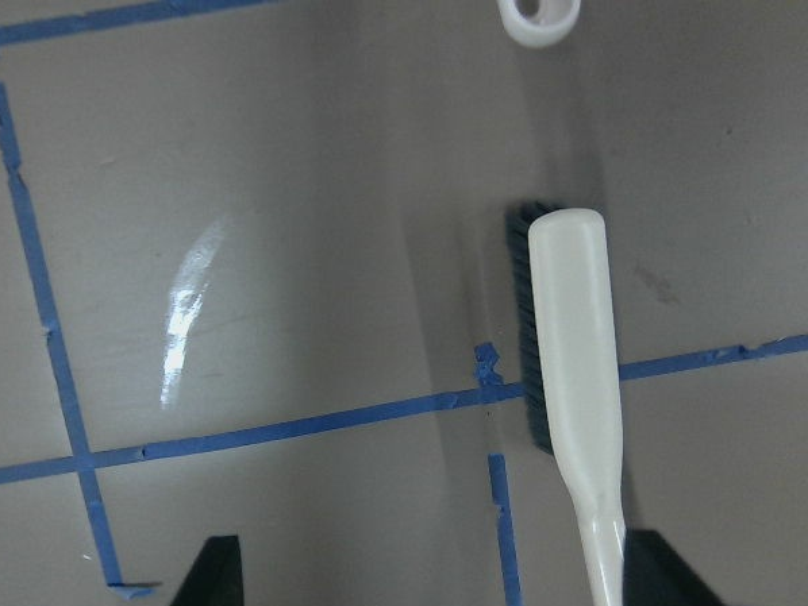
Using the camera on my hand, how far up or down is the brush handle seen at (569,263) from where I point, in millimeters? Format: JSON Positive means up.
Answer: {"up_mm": 71}
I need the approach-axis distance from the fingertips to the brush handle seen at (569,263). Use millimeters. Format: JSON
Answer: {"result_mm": 152}
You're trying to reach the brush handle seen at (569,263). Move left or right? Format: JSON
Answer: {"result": "right"}
